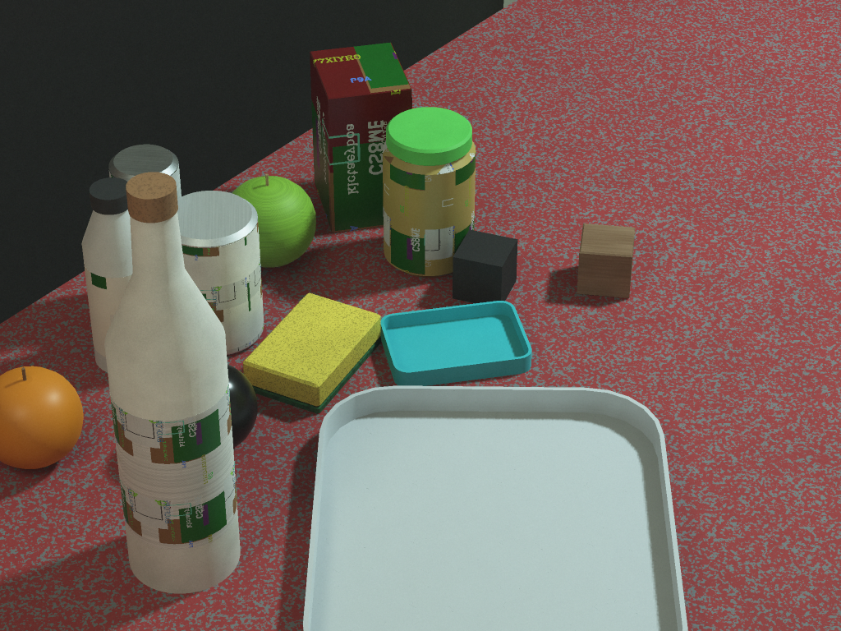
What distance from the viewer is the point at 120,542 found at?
143.3 centimetres

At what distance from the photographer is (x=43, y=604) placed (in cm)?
138.4

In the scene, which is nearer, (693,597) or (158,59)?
(693,597)

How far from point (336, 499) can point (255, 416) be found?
0.087 m

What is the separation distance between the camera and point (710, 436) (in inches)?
60.00

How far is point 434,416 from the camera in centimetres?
153.7

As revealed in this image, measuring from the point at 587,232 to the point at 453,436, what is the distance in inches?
9.34

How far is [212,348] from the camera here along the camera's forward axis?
1.295 metres

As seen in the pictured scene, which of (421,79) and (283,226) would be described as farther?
(421,79)

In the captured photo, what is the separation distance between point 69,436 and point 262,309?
20.9 cm

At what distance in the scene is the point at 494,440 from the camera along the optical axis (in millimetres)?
1515

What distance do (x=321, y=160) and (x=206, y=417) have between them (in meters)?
0.467

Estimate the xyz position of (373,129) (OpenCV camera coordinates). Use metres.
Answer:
(-0.038, -0.151, 1.684)

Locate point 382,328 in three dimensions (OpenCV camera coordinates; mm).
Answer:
(-30, 10, 1605)

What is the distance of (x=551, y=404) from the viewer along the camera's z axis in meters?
1.538

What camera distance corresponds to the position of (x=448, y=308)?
5.334 ft

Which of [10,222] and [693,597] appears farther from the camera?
[10,222]
